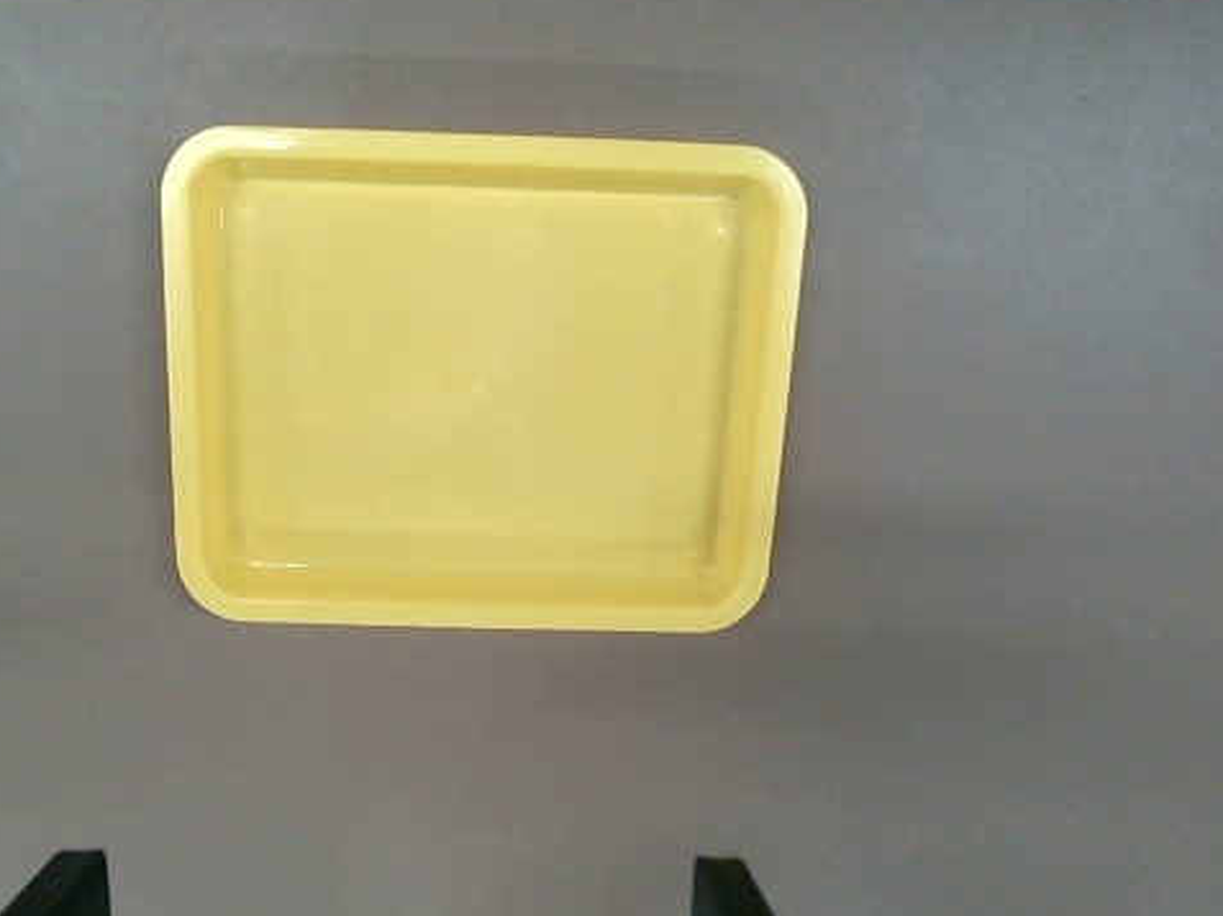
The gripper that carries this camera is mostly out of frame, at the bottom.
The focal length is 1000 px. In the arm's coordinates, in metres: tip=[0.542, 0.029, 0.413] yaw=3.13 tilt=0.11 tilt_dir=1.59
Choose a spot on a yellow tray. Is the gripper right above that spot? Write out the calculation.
Yellow tray: pixel (485, 373)
Spot straight below the gripper: (449, 458)
Gap right in the picture ≈ 0.021 m
Gap up in the picture ≈ 0.048 m
Picture right, in the arm's axes = (cos(yaw), sin(yaw)) = (cos(3.13), sin(3.13)) = (-1.000, 0.012)
Picture up, in the arm's axes = (-sin(yaw), cos(yaw)) = (-0.012, -1.000)
Move = gap right · picture right + gap up · picture up = 0.021 · (-1.000, 0.012) + 0.048 · (-0.012, -1.000) = (-0.022, -0.048) m
New position = tip + move = (0.542, 0.029) + (-0.022, -0.048) = (0.520, -0.019) m
Length of the move = √((-0.022)² + (-0.048)²) = 0.053 m
Lined up (within 0.02 m)? 0.053 ≥ 0.02, so no
